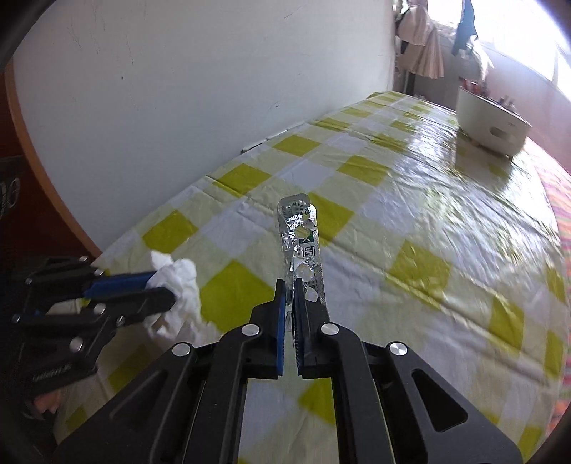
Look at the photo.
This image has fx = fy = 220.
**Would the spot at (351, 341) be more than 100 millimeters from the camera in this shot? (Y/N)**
N

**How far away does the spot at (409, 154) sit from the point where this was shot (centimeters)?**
It's about 29.2 centimeters away.

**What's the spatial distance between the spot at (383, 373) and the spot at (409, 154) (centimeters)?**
Close to 32.9 centimeters.

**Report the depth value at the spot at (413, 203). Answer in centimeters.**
Around 21.7 centimeters.

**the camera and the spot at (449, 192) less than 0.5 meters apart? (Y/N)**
Y

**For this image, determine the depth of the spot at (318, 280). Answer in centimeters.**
Roughly 13.1 centimeters.

